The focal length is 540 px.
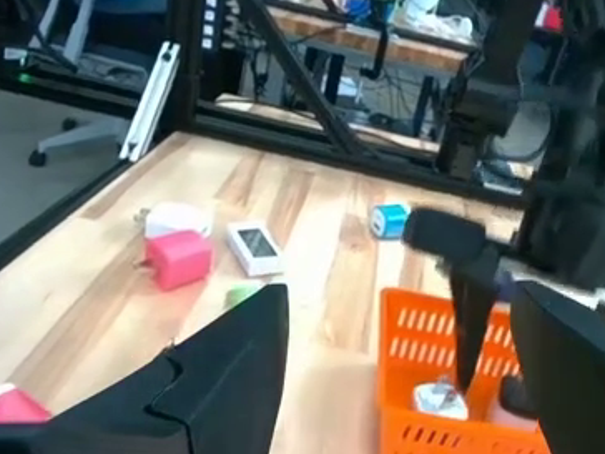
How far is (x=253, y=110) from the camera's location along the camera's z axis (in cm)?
77.7

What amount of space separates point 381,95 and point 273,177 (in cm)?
236.0

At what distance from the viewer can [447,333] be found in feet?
1.212

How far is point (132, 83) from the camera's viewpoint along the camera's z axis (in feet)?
2.417

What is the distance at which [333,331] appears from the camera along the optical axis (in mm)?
415

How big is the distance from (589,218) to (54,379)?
12.46 inches

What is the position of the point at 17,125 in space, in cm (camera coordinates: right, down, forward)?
(-128.0, -46.0, 258.8)

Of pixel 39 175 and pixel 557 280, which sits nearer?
pixel 557 280

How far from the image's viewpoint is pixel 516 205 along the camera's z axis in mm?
664

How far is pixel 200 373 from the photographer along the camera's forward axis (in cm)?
7.1

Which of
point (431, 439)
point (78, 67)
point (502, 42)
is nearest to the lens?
point (431, 439)

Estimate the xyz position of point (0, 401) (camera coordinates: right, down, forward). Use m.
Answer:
(-0.149, 0.087, 0.287)

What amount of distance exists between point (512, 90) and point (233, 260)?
354 millimetres

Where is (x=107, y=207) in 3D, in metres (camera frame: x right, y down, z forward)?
(-0.177, -0.019, 0.520)

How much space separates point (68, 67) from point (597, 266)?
712 mm

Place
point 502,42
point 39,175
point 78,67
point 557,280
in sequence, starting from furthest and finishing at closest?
point 39,175 → point 78,67 → point 502,42 → point 557,280

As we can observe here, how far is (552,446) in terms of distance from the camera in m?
0.086

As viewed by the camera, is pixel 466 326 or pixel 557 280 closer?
pixel 557 280

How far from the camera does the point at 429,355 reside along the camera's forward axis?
1.233ft

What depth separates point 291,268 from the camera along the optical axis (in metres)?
0.479

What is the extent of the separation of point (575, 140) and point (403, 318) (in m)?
0.162

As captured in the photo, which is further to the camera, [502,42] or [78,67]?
[78,67]

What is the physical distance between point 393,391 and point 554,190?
17.4 cm
